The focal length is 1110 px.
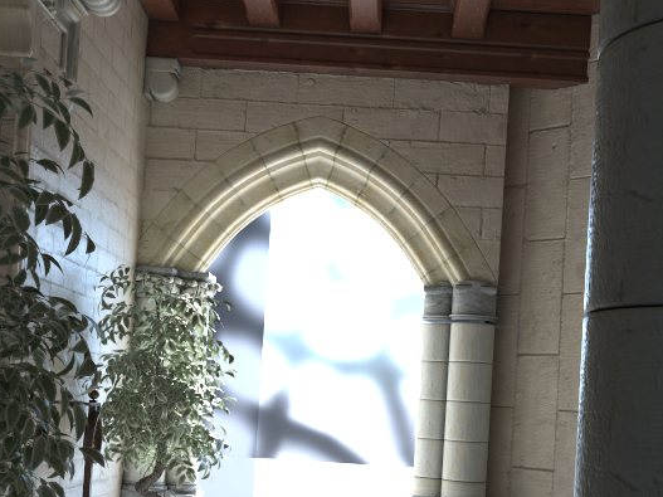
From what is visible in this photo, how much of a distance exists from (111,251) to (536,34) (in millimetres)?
2727

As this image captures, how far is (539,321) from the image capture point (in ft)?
21.4

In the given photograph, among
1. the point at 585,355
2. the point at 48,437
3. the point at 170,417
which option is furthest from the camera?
the point at 170,417

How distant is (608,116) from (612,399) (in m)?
0.24

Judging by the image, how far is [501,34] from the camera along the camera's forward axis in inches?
259

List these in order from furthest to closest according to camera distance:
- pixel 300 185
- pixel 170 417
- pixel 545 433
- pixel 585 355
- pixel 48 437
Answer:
pixel 300 185
pixel 545 433
pixel 170 417
pixel 48 437
pixel 585 355

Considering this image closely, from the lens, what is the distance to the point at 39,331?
2.48 meters

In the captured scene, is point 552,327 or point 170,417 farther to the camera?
point 552,327

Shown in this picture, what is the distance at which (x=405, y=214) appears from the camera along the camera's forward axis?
6.72 metres

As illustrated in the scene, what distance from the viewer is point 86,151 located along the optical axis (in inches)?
217

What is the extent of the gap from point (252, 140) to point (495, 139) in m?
1.43

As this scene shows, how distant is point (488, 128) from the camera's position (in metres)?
6.66

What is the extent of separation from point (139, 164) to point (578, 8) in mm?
2673

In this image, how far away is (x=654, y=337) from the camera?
34.2 inches

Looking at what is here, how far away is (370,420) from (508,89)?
2.84m

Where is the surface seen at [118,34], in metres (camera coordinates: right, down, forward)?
(-1.11, -1.10, 6.05)

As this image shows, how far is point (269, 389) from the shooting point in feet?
27.4

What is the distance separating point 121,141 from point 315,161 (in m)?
1.21

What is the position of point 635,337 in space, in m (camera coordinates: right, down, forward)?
(0.24, 0.07, 0.88)

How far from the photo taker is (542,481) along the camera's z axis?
20.7ft

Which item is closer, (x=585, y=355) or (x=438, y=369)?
(x=585, y=355)

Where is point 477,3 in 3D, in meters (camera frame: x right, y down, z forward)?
(0.78, -1.29, 6.05)

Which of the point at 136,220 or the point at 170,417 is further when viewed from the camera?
the point at 136,220
